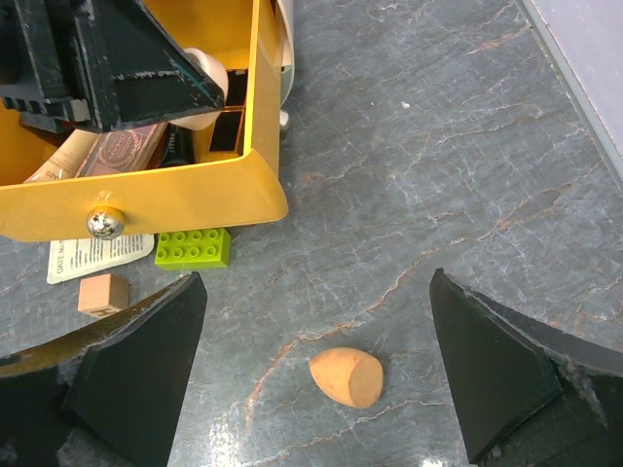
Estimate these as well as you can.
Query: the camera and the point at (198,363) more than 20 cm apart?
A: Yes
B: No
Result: A: Yes
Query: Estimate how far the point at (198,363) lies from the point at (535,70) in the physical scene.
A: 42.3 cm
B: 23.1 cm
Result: A: 42.3 cm
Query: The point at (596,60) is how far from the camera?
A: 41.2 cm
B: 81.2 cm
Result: A: 41.2 cm
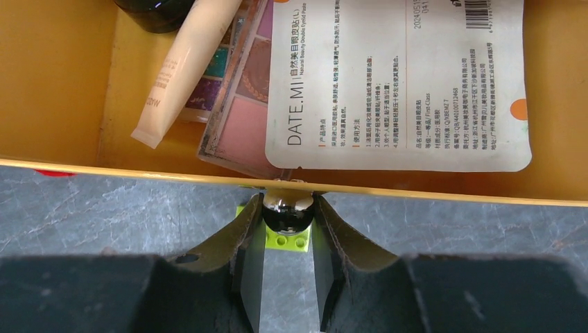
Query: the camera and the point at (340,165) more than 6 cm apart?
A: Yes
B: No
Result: A: Yes
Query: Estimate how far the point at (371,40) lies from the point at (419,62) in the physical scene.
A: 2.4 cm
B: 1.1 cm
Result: A: 2.4 cm
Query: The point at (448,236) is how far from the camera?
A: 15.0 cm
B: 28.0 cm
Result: B: 28.0 cm
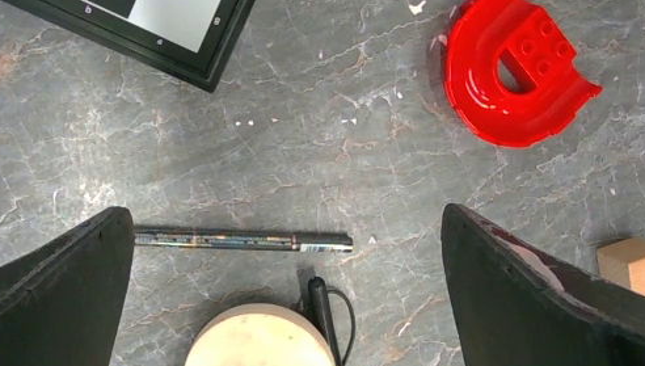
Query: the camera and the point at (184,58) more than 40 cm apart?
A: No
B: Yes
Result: A: No
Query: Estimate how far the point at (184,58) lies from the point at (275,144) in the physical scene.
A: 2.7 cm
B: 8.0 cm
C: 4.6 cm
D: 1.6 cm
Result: B: 8.0 cm
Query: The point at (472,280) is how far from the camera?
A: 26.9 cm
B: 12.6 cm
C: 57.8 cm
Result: B: 12.6 cm
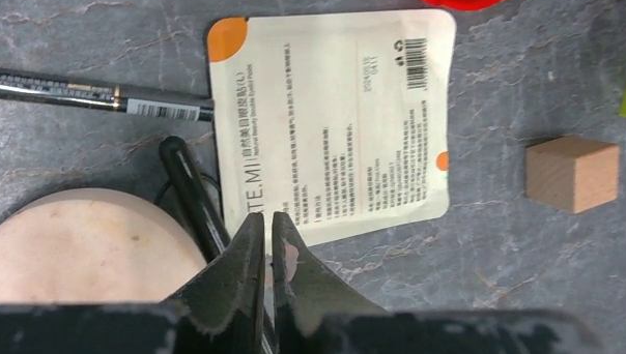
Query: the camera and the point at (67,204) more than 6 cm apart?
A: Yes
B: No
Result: A: Yes
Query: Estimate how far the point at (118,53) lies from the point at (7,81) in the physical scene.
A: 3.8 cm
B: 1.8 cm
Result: A: 3.8 cm
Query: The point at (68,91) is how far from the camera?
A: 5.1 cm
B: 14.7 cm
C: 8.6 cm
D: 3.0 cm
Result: B: 14.7 cm
